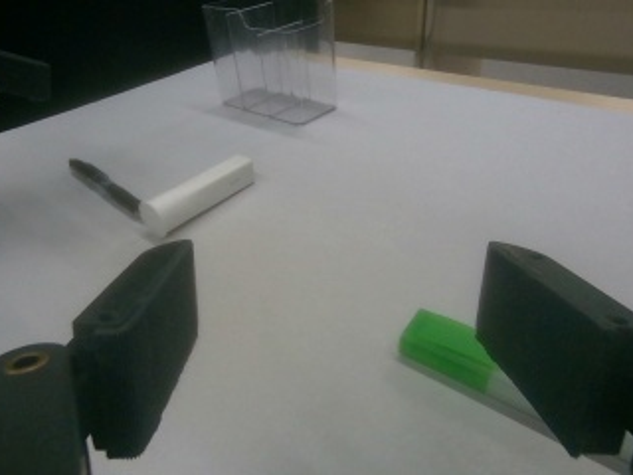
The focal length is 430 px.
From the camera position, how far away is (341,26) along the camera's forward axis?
1.937 m

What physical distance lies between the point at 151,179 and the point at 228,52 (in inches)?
6.45

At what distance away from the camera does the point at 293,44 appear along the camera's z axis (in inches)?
15.37

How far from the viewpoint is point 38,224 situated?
1.010ft

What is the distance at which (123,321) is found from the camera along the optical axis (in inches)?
2.59

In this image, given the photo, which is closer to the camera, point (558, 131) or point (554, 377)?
point (554, 377)

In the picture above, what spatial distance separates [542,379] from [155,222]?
0.251m

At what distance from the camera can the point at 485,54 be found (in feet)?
5.423

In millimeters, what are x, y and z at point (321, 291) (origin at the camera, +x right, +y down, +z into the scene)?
(2, 30, 238)

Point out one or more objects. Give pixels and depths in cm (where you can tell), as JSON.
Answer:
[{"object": "green-capped marker", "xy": [448, 349], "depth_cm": 18.6}, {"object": "clear plastic organizer", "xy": [275, 60]}, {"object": "white capped tube", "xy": [196, 194], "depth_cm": 29.2}, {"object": "black pen", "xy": [105, 185], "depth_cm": 34.0}]

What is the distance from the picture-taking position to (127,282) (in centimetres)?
7.8

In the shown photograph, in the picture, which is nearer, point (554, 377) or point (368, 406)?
point (554, 377)

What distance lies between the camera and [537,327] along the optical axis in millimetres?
80

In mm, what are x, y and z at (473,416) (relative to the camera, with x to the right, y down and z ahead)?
(64, 73, 176)

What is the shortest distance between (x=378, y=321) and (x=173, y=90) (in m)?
0.443

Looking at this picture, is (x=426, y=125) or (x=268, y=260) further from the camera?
(x=426, y=125)

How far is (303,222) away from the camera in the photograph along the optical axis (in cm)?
29.0

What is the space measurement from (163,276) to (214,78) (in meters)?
0.530
